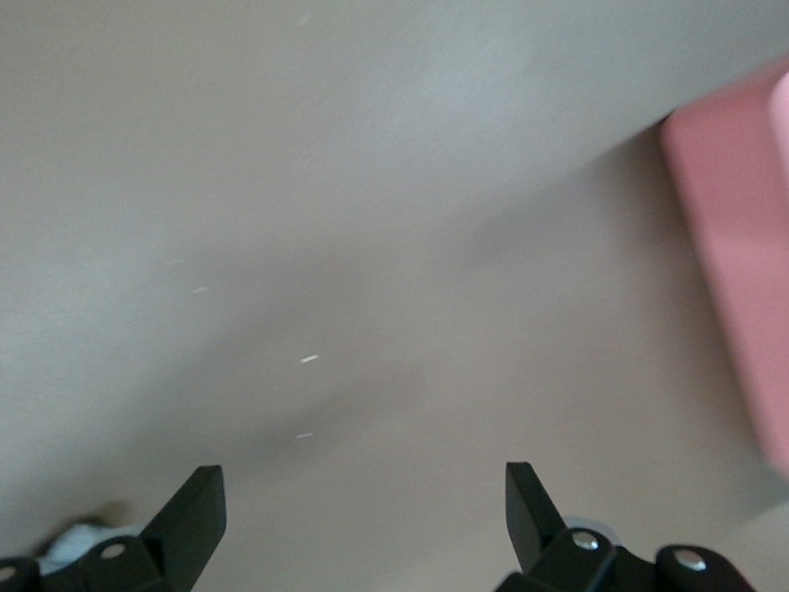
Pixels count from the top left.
How far is the pink bin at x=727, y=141 beyond where the jaws currently end, along the gripper axis?
(A) 525 mm
(B) 184 mm
(C) 311 mm
(D) 109 mm
Answer:
D
In the gripper frame, how far must I translate up or down so I'm aligned with the pink bin?
(A) down 134 mm
(B) up 134 mm
Answer:
B
Gripper needs to go left or right to reach the pink bin?
(A) left
(B) right
Answer:
B
